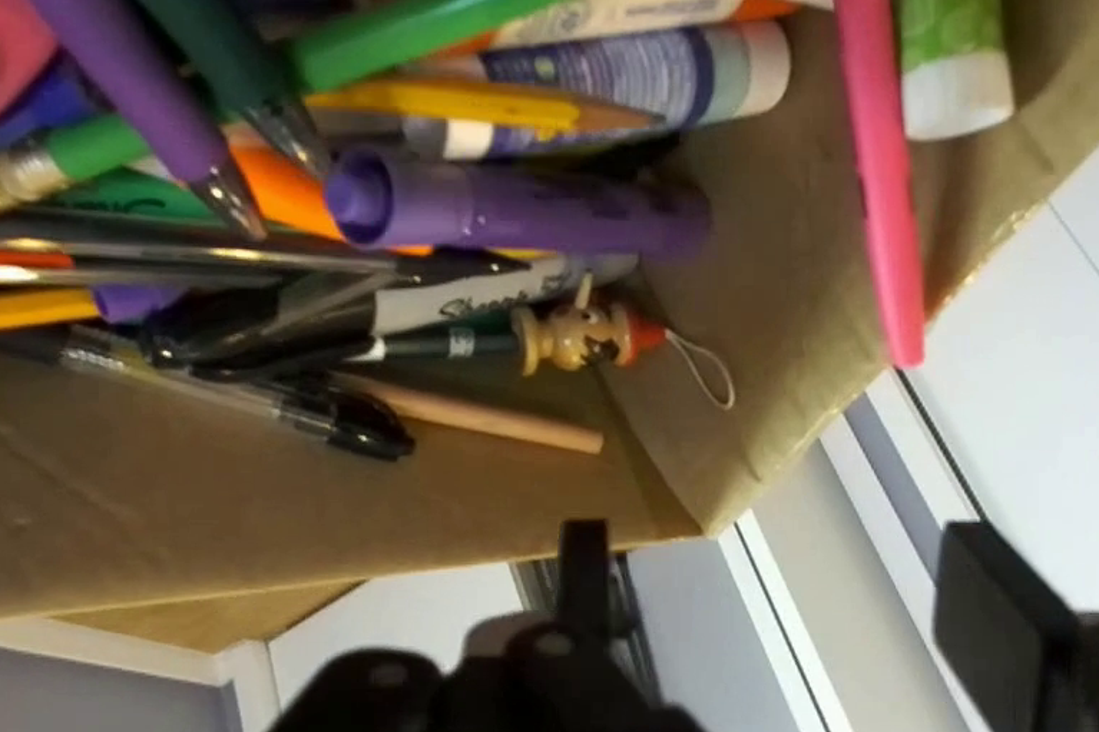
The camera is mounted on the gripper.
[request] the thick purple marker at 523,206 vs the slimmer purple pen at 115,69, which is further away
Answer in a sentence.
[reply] Checking the thick purple marker at 523,206 against the slimmer purple pen at 115,69, the farther from the camera turns out to be the thick purple marker.
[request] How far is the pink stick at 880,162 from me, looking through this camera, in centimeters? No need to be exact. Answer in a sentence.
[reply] The range from the camera to the pink stick at 880,162 is 19cm.
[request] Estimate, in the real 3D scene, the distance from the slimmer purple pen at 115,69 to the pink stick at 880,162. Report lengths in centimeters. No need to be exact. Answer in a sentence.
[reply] From the slimmer purple pen at 115,69 to the pink stick at 880,162 it is 13cm.
